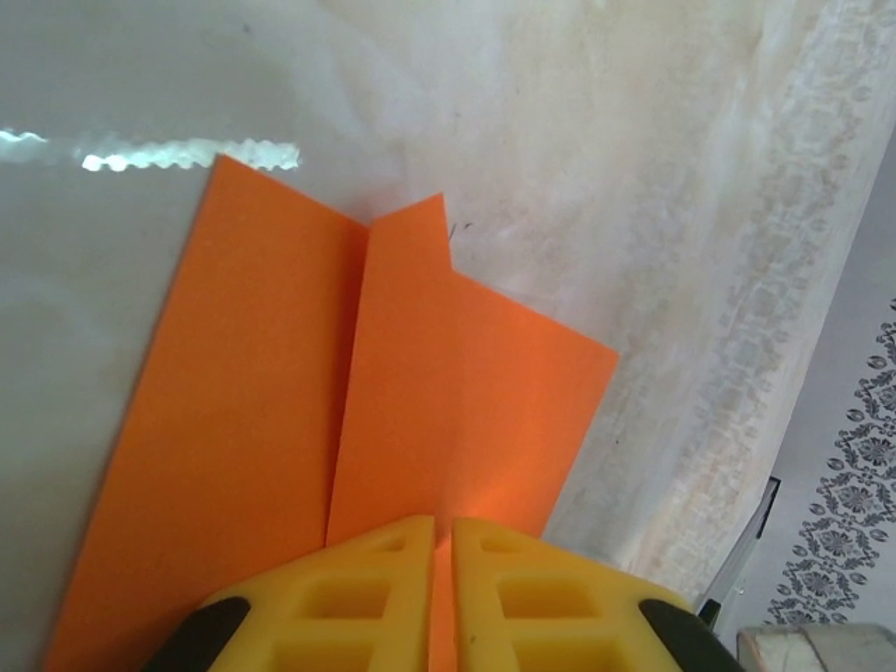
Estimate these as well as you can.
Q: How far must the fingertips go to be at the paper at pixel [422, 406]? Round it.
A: 3 centimeters from the fingertips.
